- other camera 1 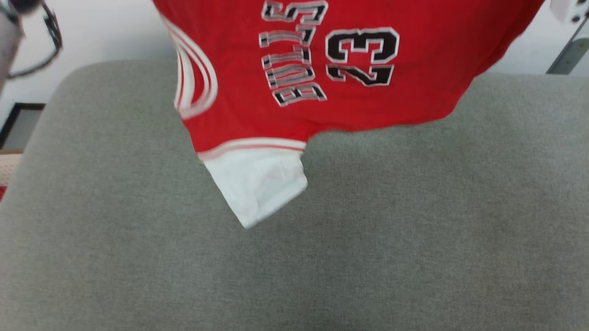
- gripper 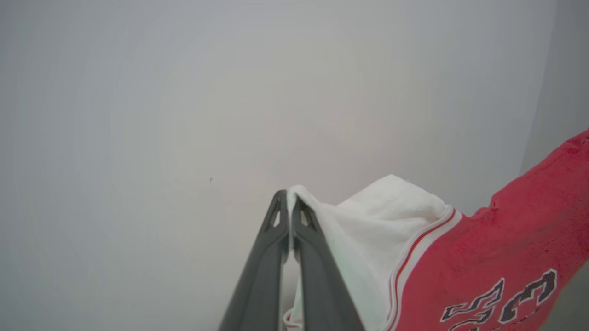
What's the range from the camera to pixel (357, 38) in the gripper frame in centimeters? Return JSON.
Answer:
{"answer_cm": 36.3}
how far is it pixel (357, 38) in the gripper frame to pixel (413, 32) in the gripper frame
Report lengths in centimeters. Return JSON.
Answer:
{"answer_cm": 8.8}
